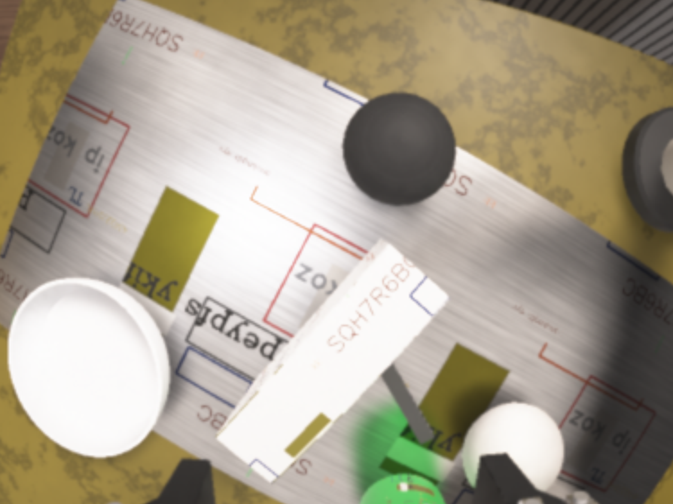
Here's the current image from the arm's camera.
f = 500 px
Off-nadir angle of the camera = 4 degrees
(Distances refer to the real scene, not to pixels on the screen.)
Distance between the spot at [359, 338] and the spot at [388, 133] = 106 millimetres
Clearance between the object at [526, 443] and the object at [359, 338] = 85 millimetres
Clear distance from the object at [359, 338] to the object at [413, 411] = 4 millimetres
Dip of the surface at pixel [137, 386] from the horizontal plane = 0 degrees
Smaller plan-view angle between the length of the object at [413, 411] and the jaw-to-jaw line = 60 degrees
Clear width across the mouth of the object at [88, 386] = 124 millimetres
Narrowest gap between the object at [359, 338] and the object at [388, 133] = 21 millimetres
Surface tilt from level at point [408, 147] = 9 degrees
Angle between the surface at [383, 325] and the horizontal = 0 degrees
